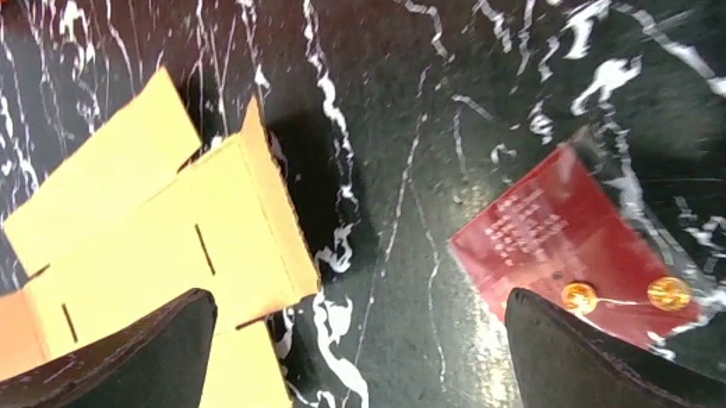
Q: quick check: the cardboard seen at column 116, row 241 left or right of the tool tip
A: left
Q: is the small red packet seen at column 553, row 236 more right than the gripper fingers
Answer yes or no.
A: yes
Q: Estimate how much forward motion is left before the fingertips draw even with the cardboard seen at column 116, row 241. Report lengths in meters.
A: about 0.139 m
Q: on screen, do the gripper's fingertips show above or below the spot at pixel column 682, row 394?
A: above
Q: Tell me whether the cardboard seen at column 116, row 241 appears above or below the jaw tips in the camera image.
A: above
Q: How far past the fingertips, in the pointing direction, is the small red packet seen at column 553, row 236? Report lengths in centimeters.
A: about 3.9 cm
